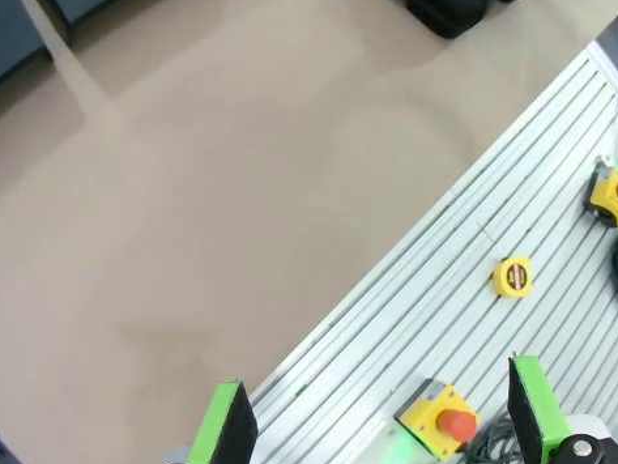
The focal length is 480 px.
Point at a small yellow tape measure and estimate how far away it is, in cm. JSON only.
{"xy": [511, 276], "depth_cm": 67.0}
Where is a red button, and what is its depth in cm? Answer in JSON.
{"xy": [456, 424], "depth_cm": 52.2}
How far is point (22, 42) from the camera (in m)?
0.301
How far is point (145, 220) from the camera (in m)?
0.392
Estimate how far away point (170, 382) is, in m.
0.381
